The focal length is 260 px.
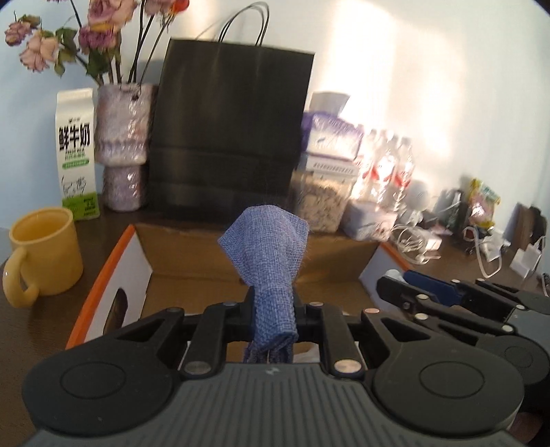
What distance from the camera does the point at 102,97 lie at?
323 mm

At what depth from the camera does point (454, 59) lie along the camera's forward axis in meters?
0.465

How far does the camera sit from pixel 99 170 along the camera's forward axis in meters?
0.412

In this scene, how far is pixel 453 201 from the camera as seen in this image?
636 mm

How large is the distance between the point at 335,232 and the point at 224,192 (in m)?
0.234

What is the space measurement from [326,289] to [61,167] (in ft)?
1.522

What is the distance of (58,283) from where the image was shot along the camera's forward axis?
220 millimetres

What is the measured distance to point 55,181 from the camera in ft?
1.541

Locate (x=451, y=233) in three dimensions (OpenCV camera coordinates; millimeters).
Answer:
(533, 13, 638)

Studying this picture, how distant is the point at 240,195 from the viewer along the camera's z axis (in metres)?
0.453

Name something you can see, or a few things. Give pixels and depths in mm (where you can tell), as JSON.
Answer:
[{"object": "blue woven cloth", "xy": [270, 254], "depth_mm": 143}, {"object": "milk carton", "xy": [76, 155], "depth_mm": 323}, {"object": "open cardboard box", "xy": [193, 265], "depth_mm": 301}, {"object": "yellow mug", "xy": [45, 254]}]

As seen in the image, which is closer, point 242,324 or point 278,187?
point 242,324

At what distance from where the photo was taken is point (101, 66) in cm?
29.9

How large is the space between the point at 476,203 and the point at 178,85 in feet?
2.893

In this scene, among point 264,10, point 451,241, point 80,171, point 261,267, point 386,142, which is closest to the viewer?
point 261,267

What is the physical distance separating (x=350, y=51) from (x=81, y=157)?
1.894 ft

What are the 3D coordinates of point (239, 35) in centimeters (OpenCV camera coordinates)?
(-6.9, -39.4, 41.0)

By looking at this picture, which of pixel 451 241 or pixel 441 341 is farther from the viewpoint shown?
pixel 451 241
